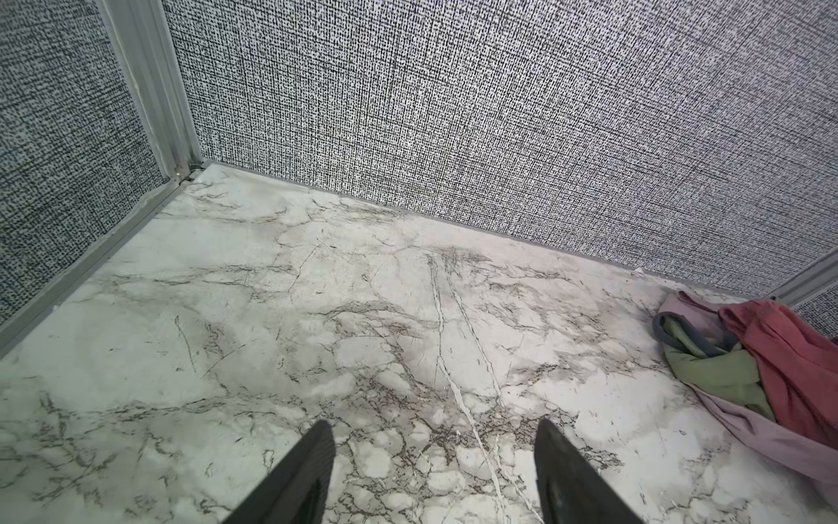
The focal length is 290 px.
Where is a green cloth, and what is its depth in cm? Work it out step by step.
Position in the image: (726, 375)
Opposite edges: (709, 393), (727, 351)
Apparent size = sqrt((727 - 709)^2 + (393 - 351)^2) = 46 px
Physical size: about 5.6 cm
Distance from the camera = focal length * physical size / apparent size = 290 * 5.6 / 46 = 35.3 cm
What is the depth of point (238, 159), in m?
0.457
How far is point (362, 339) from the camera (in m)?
0.313
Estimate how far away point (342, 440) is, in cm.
24.8
